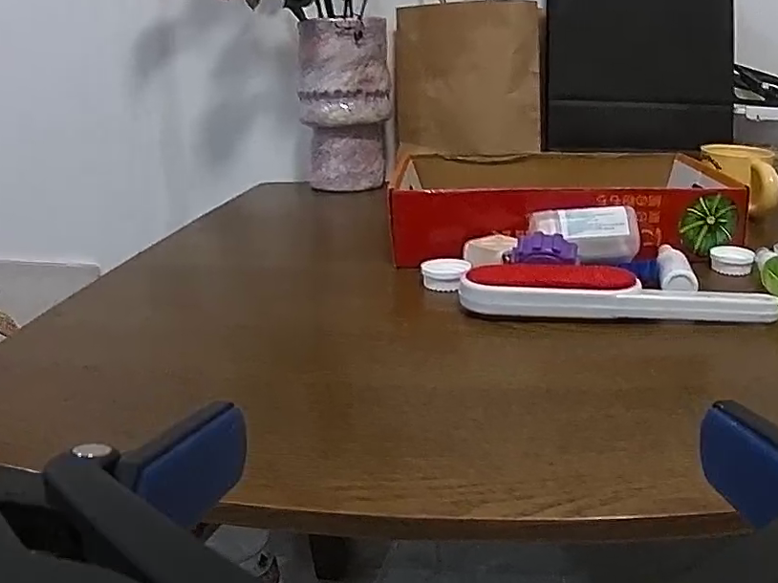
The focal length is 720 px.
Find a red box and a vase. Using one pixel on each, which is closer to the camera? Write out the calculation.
Red box: pixel (443, 200), depth ≈ 62.2 cm
Vase: pixel (343, 57), depth ≈ 92.6 cm
Comparison: 62.2 < 92.6
Closer: red box
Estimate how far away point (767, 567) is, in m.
0.066
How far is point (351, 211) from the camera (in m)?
0.865
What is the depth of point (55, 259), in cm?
116.7
